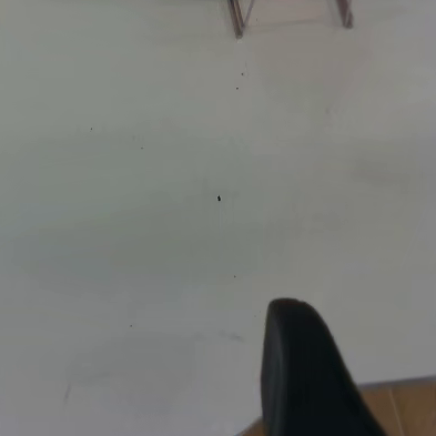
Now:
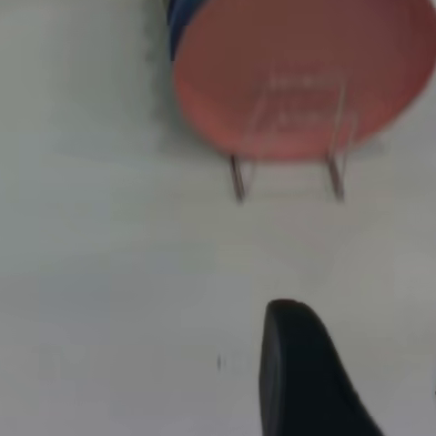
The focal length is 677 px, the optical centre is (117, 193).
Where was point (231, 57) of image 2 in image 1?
out of view
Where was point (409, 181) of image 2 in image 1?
[423, 4]
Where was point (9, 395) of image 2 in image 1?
[0, 242]
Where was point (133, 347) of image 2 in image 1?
[129, 189]
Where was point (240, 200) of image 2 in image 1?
[239, 34]
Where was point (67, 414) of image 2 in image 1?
[62, 257]
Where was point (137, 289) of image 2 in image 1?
[130, 131]
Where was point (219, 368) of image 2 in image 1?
[220, 205]
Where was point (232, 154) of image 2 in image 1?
out of view
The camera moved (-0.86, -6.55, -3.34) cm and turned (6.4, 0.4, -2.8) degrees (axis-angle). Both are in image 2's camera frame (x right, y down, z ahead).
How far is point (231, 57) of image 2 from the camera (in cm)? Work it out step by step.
Match in image 1: out of view, so can't triangulate
Estimated depth: about 52.1 cm
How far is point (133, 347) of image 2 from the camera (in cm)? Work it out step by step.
Match in image 1: (129, 189)
Lens distortion: small
Corrected for the turn = (129, 189) rotated by (-6.4, -0.4, 2.8) degrees = (123, 265)
Shift in y = 265 - 347 = -82 px
Pixels from centre = 265 - 193 = 72 px
Depth = (focal length * move down - pixels from centre * move ahead) / shift = (677 * (-6.55) - 72 * (-3.34)) / (-82) = (-4434.35 - (-240.48)) / (-82) = -4193.87 / (-82) = 51.1 cm
